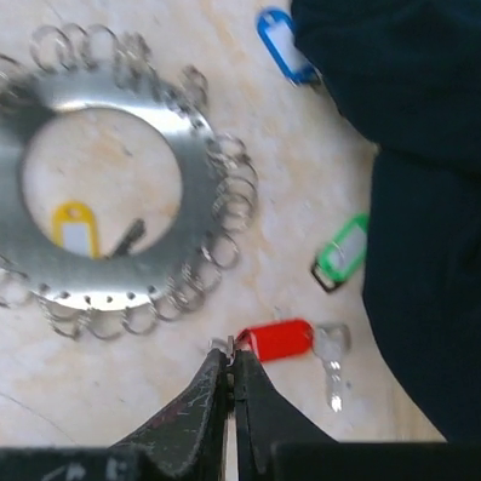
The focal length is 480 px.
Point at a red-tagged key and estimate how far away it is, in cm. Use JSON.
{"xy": [288, 338], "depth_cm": 28.3}
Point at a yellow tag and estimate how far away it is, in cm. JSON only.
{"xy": [73, 217], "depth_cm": 25.8}
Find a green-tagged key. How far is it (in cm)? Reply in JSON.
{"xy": [342, 255], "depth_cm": 29.2}
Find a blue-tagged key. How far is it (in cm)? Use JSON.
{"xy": [275, 23], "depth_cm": 28.9}
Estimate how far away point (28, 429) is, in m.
0.250
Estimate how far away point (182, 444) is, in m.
0.077
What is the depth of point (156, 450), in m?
0.074
